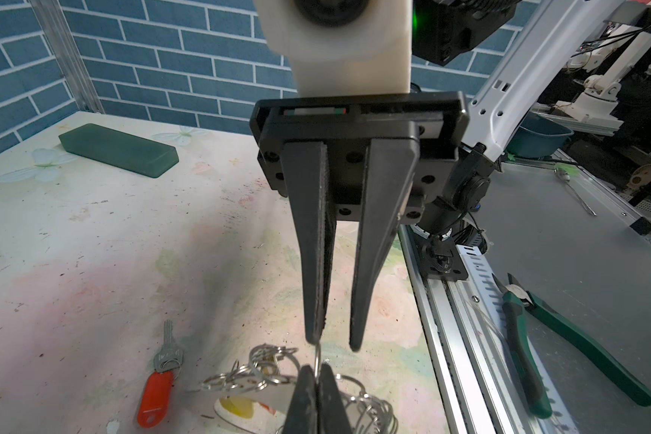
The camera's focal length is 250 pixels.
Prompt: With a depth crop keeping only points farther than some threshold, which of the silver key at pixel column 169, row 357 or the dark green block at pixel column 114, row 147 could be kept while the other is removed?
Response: the dark green block

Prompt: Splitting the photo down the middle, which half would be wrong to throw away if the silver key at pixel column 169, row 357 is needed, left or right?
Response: left

